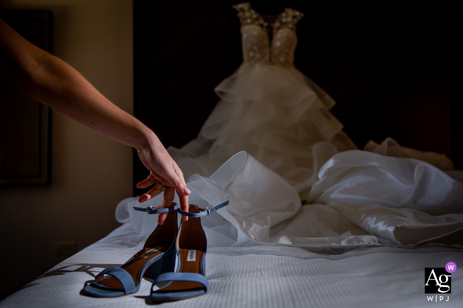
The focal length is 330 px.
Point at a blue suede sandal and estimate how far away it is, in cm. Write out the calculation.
Position in the image: (187, 260)
Edge pixels: (175, 300), (206, 207)
Apparent span = sqrt((206 - 175)**2 + (300 - 207)**2) = 98 px
Actual span ~ 17.7 cm
Depth = focal length * actual span / apparent span = 330 * 17.7 / 98 = 59.6 cm
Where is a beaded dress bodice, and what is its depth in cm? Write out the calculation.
Position in the image: (261, 39)
Edge pixels: (233, 7), (294, 50)
Apparent span = sqrt((294 - 233)**2 + (50 - 7)**2) = 75 px
Actual span ~ 34.4 cm
Depth = focal length * actual span / apparent span = 330 * 34.4 / 75 = 151.4 cm
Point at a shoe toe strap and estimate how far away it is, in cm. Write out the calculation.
Position in the image: (181, 278)
Edge pixels: (155, 279), (207, 279)
Apparent span = 207 - 155 = 52 px
Actual span ~ 8.1 cm
Depth = focal length * actual span / apparent span = 330 * 8.1 / 52 = 51.4 cm
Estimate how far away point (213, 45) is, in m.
1.617
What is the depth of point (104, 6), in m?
1.596
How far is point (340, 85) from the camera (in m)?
1.655
